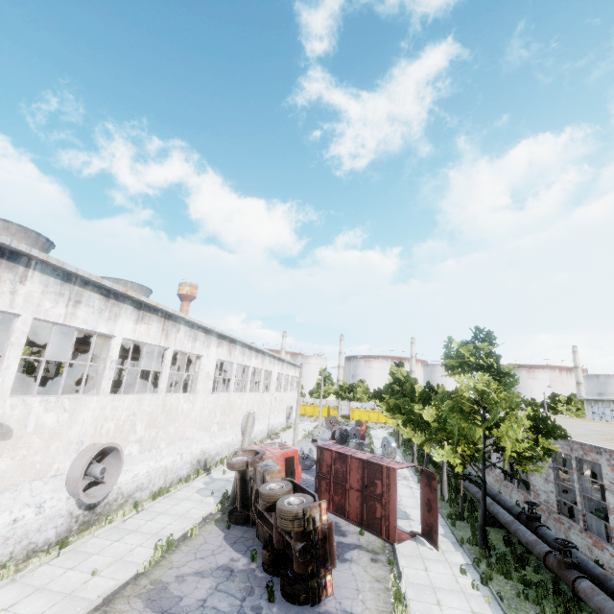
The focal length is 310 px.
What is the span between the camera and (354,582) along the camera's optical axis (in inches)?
423

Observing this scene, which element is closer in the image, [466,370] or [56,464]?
[56,464]

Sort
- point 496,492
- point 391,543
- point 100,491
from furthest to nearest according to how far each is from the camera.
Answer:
point 496,492
point 391,543
point 100,491

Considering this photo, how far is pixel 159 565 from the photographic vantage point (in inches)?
425

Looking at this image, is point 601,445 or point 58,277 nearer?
point 58,277

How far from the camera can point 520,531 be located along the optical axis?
13.2m

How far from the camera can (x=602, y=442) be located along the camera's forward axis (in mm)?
13711

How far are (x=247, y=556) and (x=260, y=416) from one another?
2304 centimetres

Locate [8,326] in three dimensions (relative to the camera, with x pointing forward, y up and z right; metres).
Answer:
(25.80, -1.65, -25.11)

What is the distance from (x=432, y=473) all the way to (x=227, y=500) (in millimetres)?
11086

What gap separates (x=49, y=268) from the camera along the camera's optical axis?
35.7 feet

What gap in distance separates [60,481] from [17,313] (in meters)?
6.56

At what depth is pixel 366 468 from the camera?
50.8ft

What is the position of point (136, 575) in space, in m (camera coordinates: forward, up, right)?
(10.20, -8.90, -5.66)

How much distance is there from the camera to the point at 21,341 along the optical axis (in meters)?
10.1

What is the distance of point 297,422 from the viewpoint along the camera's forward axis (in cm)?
3266

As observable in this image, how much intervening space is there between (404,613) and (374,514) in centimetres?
550

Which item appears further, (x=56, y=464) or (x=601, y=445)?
(x=601, y=445)

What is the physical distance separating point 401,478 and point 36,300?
85.2 ft

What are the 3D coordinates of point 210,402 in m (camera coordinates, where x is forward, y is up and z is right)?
(22.89, -7.12, -7.19)

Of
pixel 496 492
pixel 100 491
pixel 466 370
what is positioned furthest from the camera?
pixel 496 492

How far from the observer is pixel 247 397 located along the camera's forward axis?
99.1 ft

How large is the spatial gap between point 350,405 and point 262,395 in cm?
4446
